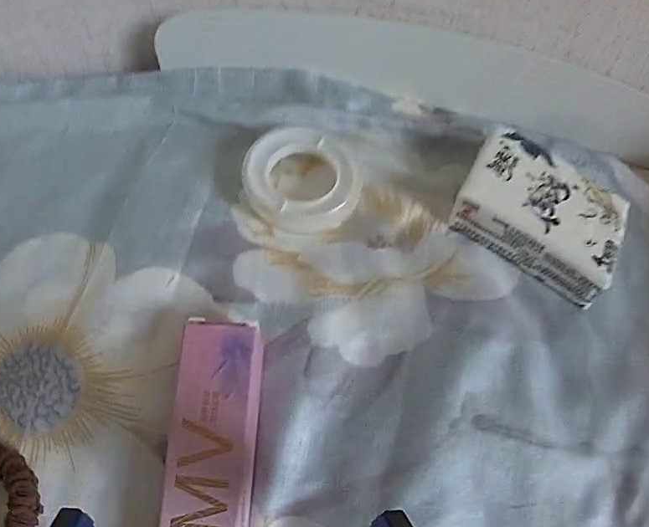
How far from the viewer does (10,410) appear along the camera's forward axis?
13.5 centimetres

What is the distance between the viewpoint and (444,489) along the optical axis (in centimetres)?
12.9

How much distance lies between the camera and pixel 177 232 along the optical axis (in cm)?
16.9

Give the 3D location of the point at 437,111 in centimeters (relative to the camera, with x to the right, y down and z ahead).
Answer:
(4.8, -6.4, 20.3)

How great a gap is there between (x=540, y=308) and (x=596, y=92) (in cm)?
9.8

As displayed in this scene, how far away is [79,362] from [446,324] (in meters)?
0.115

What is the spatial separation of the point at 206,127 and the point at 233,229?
0.050 m

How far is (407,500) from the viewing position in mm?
127

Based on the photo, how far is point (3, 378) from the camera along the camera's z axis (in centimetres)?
14.0

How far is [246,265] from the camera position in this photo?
164mm

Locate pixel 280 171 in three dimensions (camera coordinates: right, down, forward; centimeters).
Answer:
(-1.5, -3.2, 17.9)

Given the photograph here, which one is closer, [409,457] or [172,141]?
[409,457]

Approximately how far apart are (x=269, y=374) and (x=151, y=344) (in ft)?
0.123

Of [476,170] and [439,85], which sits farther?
[439,85]

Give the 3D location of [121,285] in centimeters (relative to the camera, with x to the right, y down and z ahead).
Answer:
(-6.5, 0.6, 15.8)

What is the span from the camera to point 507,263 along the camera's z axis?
17.1cm

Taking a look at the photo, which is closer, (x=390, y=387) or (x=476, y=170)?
(x=390, y=387)

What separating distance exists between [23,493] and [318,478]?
0.087m

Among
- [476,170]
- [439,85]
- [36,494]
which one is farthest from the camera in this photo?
[439,85]

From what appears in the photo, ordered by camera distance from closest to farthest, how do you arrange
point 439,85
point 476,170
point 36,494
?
1. point 36,494
2. point 476,170
3. point 439,85

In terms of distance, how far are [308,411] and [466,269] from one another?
0.071 metres

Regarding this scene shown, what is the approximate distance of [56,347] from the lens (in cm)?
14.7

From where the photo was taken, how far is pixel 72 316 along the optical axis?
15.2 centimetres
